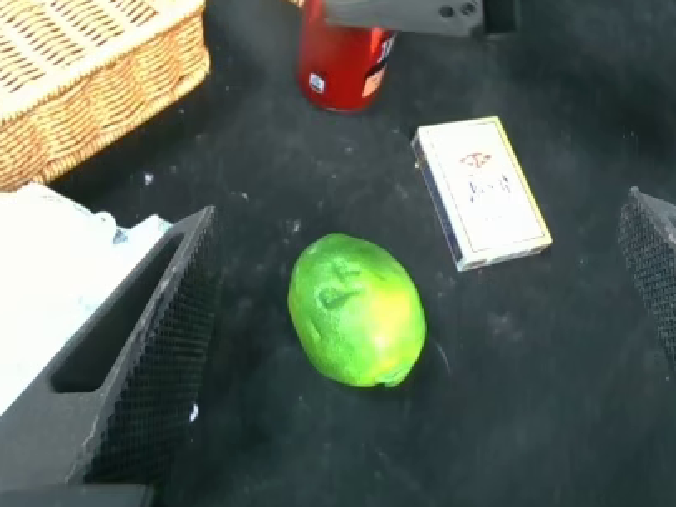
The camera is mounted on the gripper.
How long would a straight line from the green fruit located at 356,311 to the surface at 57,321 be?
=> 12.0 cm.
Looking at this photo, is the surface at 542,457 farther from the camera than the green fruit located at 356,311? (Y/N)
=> Y.
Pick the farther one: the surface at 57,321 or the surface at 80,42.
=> The surface at 80,42.
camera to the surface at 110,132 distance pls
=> 32.0 cm.
